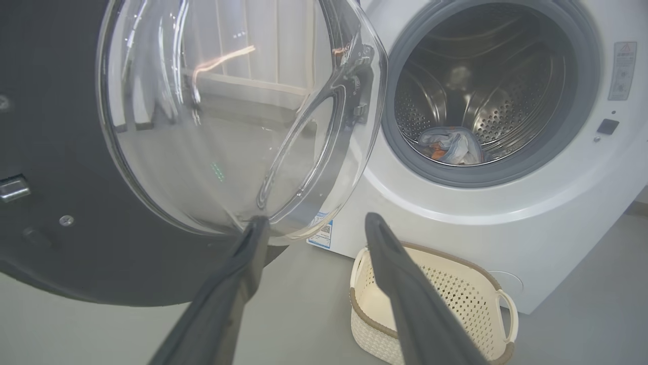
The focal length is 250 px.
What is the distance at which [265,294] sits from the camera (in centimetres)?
59.9

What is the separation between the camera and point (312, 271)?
2.190ft

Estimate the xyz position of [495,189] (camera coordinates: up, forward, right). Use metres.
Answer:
(-0.027, 0.475, 0.336)

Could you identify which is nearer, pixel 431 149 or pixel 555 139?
pixel 555 139

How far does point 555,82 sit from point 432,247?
1.273ft

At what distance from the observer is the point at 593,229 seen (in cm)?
42.2

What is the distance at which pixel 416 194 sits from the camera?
21.11 inches

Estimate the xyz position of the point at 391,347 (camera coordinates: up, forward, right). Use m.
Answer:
(-0.290, 0.411, 0.115)

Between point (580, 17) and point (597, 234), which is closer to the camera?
point (580, 17)

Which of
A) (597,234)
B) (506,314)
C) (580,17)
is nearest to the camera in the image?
(580,17)

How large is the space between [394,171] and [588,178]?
1.068ft

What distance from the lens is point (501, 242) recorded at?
49.9 centimetres

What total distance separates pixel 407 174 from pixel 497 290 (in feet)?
0.968

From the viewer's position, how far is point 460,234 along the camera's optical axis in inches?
20.61

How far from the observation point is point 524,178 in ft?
1.468

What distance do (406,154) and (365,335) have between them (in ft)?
1.166

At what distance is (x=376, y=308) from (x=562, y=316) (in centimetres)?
46.4

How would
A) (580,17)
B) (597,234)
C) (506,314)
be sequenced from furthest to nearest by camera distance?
(506,314)
(597,234)
(580,17)

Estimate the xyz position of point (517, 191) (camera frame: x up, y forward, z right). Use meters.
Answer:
(-0.032, 0.461, 0.370)

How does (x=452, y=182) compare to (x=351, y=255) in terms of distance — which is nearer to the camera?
(x=452, y=182)

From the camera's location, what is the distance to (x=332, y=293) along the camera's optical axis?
0.615 meters

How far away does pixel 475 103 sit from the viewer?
68.7 cm

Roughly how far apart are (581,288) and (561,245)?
37.1 centimetres
